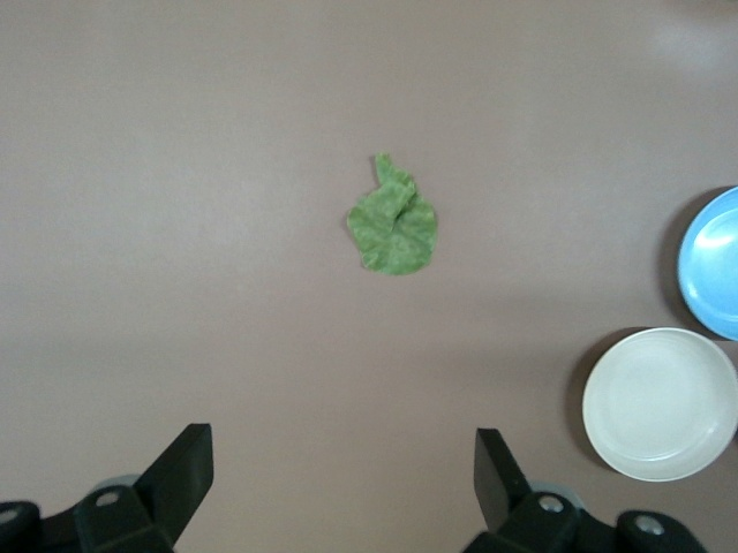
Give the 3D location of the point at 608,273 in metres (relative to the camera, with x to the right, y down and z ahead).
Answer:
(0.301, -0.010, 0.567)

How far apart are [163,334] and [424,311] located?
0.34 m

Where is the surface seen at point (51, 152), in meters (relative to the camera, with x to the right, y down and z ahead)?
(-0.398, -0.160, 0.548)

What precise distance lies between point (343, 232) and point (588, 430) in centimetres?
39.6

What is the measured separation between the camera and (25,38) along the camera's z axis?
1.763 ft

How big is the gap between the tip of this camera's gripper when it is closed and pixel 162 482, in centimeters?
6.6

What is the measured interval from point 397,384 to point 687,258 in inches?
15.53

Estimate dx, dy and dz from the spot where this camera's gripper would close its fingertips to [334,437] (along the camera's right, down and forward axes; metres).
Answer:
(-0.039, 0.141, 0.417)

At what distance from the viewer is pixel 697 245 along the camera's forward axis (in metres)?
0.55

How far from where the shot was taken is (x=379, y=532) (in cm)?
59.2

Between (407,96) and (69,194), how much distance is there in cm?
43.7

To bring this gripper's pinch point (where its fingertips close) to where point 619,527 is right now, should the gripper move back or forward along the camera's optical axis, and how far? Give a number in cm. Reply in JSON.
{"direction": "back", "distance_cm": 6.3}

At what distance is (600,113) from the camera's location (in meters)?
0.55

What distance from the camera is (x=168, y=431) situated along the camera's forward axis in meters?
0.58

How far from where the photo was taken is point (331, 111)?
0.55 m

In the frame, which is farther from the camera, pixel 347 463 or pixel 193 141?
pixel 347 463

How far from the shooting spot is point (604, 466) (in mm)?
587

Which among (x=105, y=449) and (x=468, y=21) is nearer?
(x=468, y=21)

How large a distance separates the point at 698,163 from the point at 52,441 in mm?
902

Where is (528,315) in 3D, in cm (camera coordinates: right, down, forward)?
(20.0, 4.3, 57.1)

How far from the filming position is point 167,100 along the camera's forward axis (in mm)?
545

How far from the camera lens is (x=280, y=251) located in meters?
0.56

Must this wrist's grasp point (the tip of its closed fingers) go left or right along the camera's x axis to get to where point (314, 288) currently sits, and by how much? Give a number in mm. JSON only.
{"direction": "left", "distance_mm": 63}

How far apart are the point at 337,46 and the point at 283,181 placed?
0.579ft
